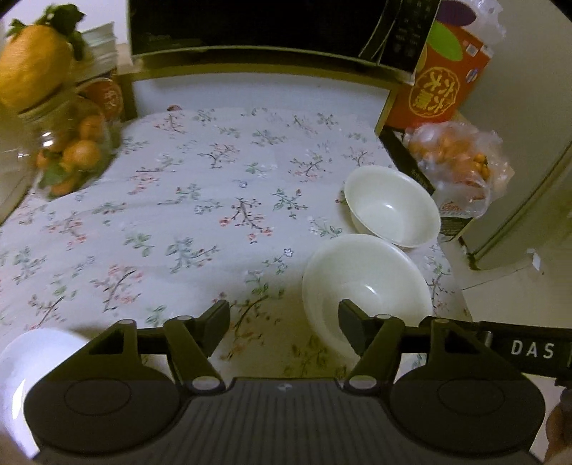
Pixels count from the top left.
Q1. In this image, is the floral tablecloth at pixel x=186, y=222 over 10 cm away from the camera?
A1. yes

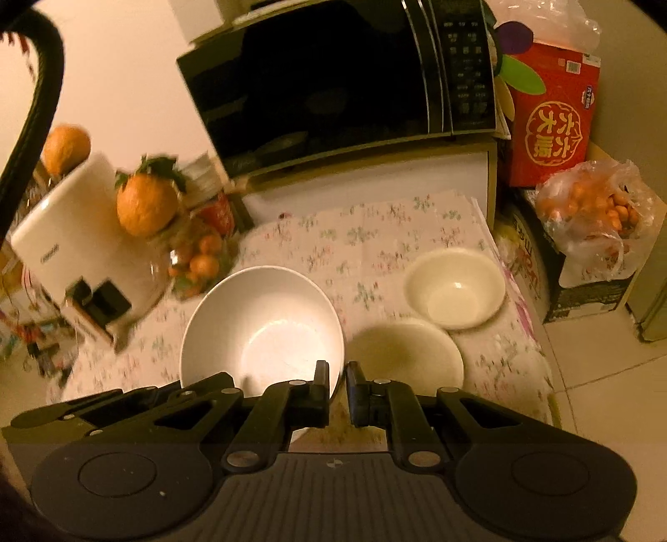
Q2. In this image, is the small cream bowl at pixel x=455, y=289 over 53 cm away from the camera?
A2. no

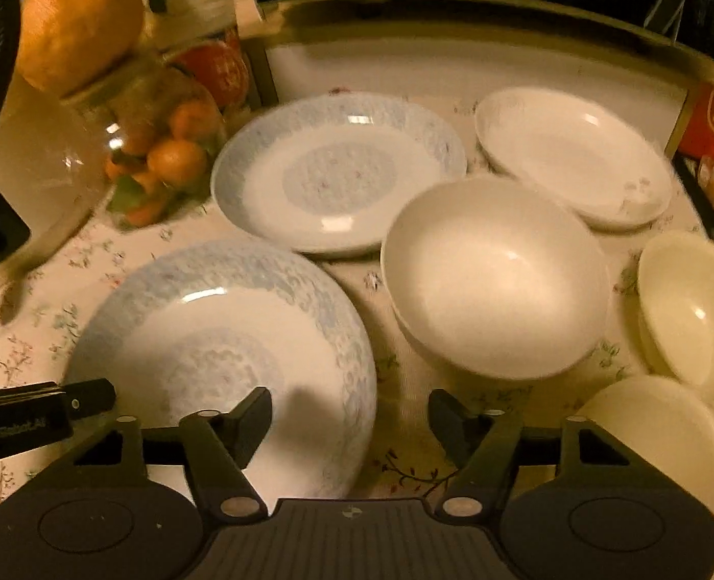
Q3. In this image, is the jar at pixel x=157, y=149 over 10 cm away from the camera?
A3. yes

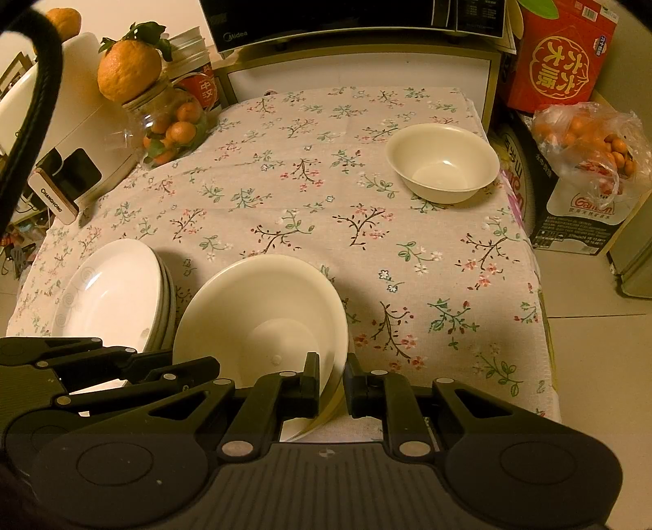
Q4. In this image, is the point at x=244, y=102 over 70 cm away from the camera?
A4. no

